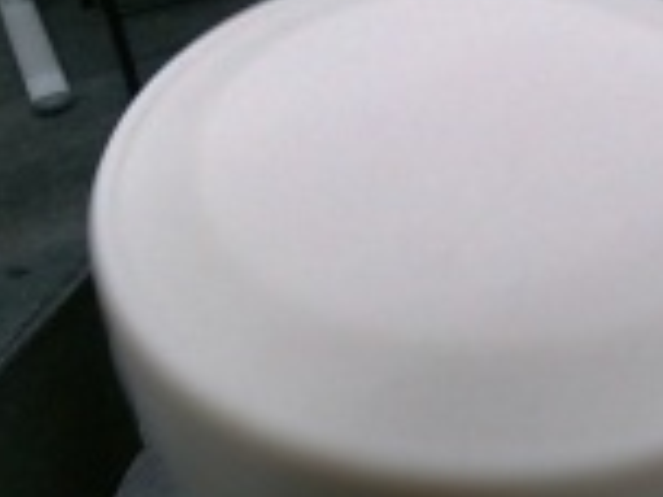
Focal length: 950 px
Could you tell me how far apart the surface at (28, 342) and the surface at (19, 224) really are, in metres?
1.599 m

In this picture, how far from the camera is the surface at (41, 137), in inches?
69.8 in

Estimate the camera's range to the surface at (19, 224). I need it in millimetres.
1604 mm

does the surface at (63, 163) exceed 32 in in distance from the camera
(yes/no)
yes

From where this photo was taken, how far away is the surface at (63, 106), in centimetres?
183.7 cm

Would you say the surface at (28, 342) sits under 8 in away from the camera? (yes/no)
yes

